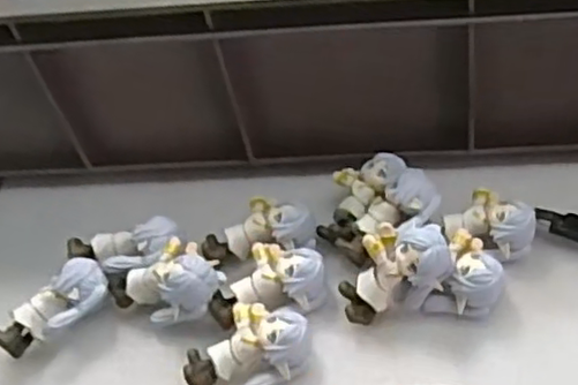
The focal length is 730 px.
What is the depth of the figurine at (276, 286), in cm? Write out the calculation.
Edges: (209, 305), (327, 282)
Actual size ≈ 6.4 cm
Size in pixels = √((327 − 209)² + (305 − 282)²) = 120 px
Depth = focal length × actual size / size in pixels = 730 × 6.4 / 120 = 38.9 cm
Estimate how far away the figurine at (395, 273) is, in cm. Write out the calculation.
Edges: (338, 286), (443, 285)
Actual size ≈ 5.4 cm
Size in pixels = √((443 − 338)² + (286 − 285)²) = 105 px
Depth = focal length × actual size / size in pixels = 730 × 5.4 / 105 = 37.5 cm
